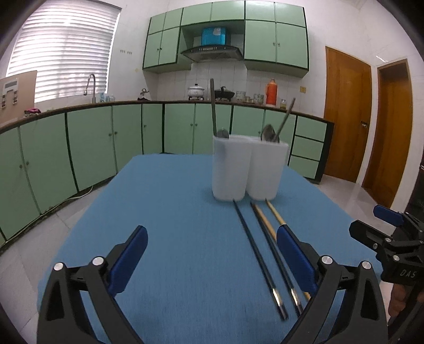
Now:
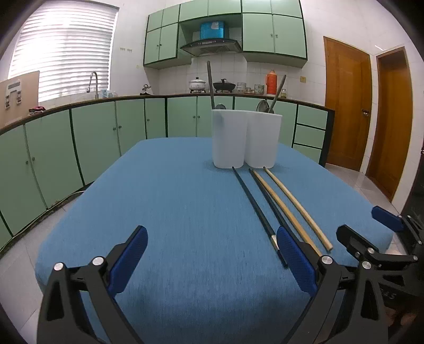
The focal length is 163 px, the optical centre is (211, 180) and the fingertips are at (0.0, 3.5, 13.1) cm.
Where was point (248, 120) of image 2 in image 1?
[253, 151]
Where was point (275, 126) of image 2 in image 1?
[280, 156]
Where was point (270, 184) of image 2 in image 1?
[272, 222]
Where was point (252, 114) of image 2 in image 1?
[256, 144]
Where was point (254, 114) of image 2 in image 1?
[259, 145]
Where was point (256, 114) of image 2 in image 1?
[261, 145]
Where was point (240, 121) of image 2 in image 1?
[244, 152]
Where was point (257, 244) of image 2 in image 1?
[258, 298]
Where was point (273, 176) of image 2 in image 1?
[275, 211]
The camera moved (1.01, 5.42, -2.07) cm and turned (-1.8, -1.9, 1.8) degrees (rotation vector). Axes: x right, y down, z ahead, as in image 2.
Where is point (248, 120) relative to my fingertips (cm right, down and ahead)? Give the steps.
In image 1: (253, 151)
Lens distortion: too large to triangulate
Estimated depth ≈ 30.5 cm
Right of the camera ≈ 7.4 cm
Down from the camera ≈ -11.9 cm
Offset = (right, down, depth) - fingertips = (7.4, -11.9, 30.5) - (0.0, 3.5, 13.1) = (7.4, -15.4, 17.4) cm
Between the fingers? no
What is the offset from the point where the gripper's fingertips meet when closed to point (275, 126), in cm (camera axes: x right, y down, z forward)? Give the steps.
In image 1: (280, 156)
Lens distortion: too large to triangulate
Estimated depth ≈ 30.6 cm
Right of the camera ≈ 13.1 cm
Down from the camera ≈ -11.2 cm
Offset = (right, down, depth) - fingertips = (13.1, -11.2, 30.6) - (0.0, 3.5, 13.1) = (13.1, -14.7, 17.5) cm
Between the fingers? no
